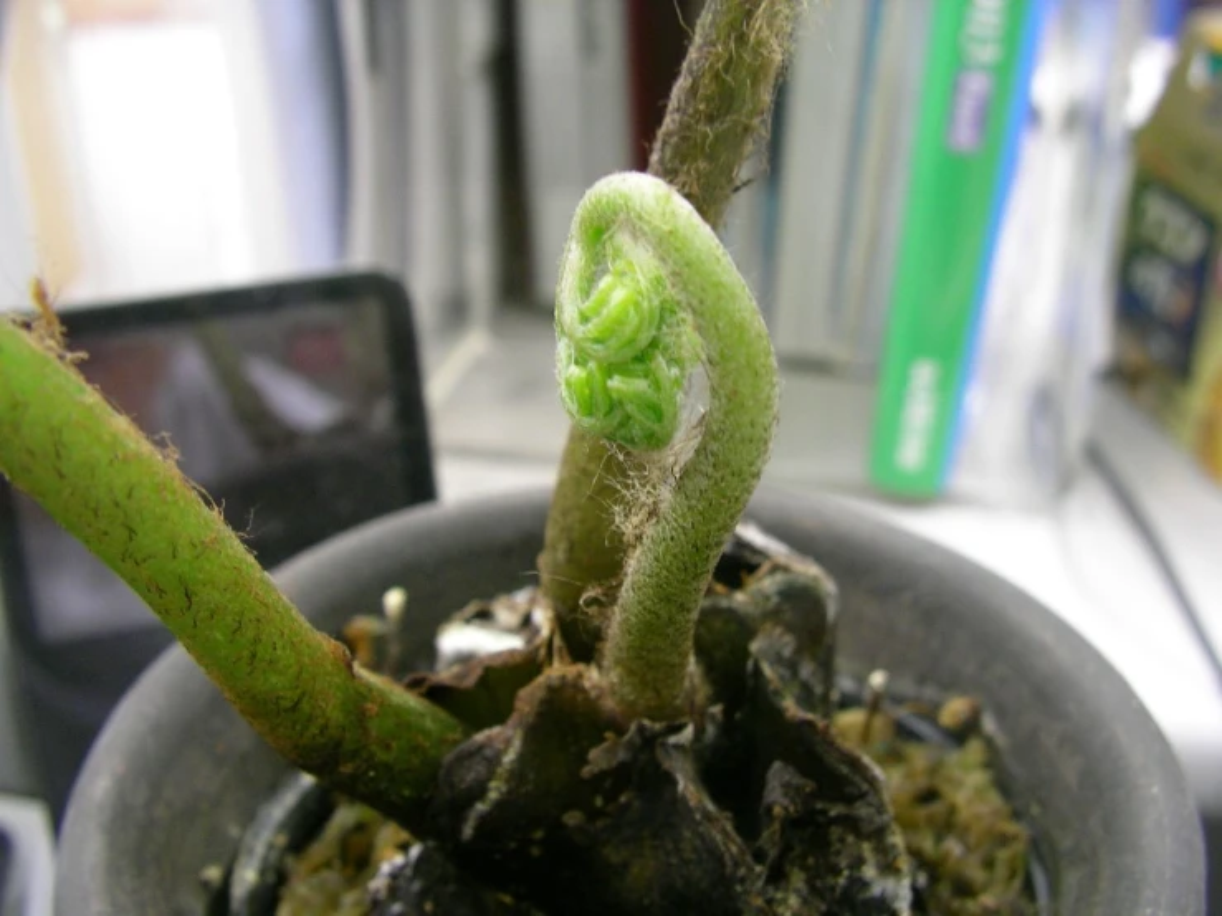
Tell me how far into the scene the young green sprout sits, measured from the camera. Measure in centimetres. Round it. 14
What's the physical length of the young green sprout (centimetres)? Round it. 4
